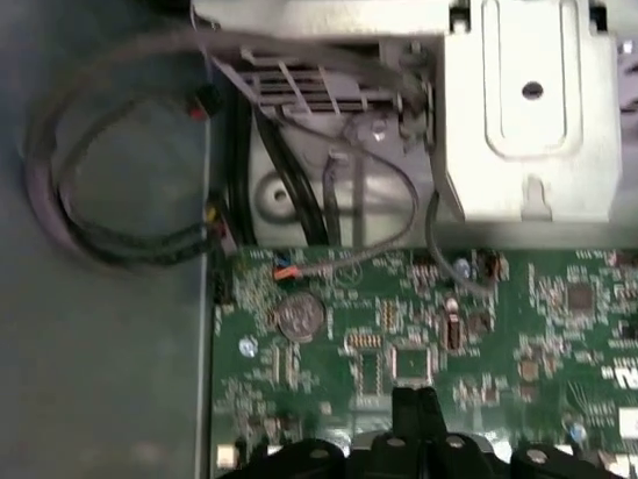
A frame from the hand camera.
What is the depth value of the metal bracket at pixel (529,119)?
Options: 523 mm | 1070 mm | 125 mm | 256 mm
125 mm
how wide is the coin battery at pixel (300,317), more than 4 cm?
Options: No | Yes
No
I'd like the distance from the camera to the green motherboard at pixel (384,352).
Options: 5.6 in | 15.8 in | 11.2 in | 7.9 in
7.9 in
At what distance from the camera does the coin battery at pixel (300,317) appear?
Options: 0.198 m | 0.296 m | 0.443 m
0.198 m
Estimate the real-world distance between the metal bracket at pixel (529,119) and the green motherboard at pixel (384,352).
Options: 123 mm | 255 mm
123 mm
